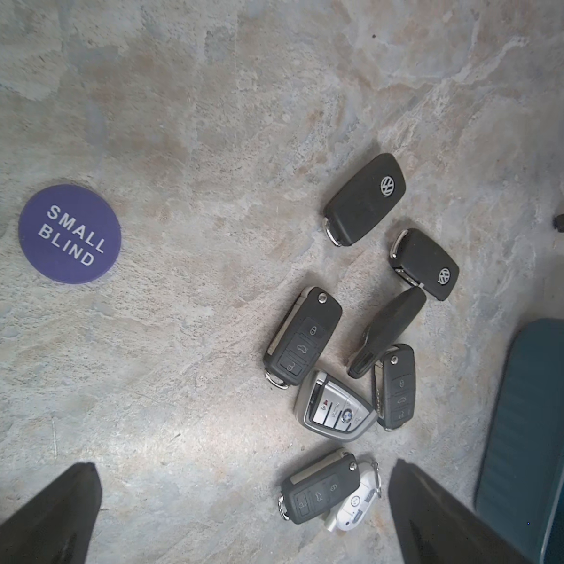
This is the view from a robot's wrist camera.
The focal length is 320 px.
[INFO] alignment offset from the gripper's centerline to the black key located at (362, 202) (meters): right: 0.077, up: 0.044
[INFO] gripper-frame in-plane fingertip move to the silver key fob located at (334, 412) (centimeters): right: 6.4, down: 8.9
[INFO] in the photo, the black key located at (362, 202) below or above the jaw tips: above
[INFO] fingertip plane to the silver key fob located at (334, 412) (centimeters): 10.7
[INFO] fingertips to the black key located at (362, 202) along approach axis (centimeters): 15.1
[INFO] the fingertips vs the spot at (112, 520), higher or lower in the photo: higher
